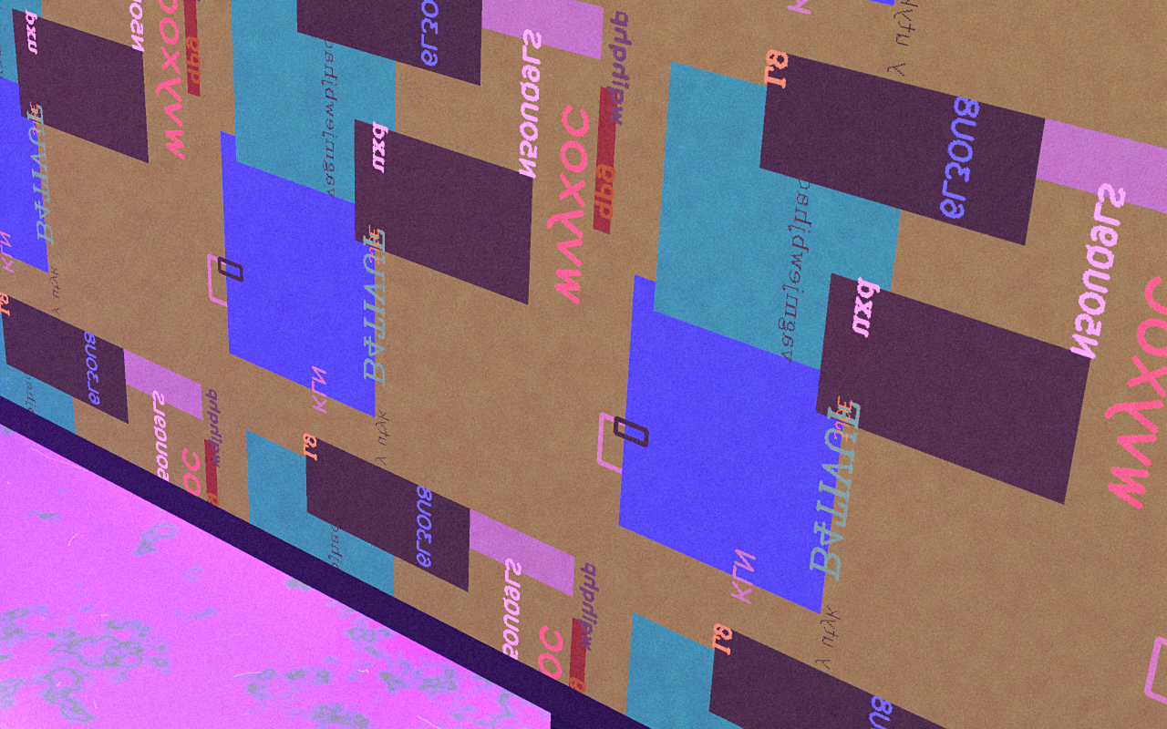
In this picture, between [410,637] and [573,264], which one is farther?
[410,637]

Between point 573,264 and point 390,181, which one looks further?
point 390,181

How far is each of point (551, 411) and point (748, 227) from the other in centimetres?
7.7

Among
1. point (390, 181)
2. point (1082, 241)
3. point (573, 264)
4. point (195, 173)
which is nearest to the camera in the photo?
point (1082, 241)

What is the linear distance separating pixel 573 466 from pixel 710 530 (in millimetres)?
39

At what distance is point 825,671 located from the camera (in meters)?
0.402

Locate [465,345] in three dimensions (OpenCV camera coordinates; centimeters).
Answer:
(-2.8, -0.4, 44.1)

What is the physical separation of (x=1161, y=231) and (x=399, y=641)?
482 mm

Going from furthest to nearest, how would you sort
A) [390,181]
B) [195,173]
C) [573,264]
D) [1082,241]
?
[195,173] → [390,181] → [573,264] → [1082,241]

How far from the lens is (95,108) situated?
1.650 feet

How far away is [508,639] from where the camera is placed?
1.524ft

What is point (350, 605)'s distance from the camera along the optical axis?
0.502 m

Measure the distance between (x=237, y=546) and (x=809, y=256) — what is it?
224 millimetres

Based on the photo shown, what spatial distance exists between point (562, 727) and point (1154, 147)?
231 millimetres

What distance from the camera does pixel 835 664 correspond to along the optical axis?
39.9 centimetres

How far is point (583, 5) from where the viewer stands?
38.6cm

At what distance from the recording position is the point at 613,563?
0.432 meters

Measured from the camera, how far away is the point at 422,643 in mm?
488

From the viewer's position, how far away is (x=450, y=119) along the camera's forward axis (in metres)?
0.420

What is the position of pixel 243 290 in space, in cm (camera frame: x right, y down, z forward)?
(-8.9, -2.0, 48.7)

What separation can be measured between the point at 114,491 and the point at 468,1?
1.638ft

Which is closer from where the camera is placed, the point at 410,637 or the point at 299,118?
the point at 299,118

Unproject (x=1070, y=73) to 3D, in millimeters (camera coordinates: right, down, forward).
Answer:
(85, -51, 323)
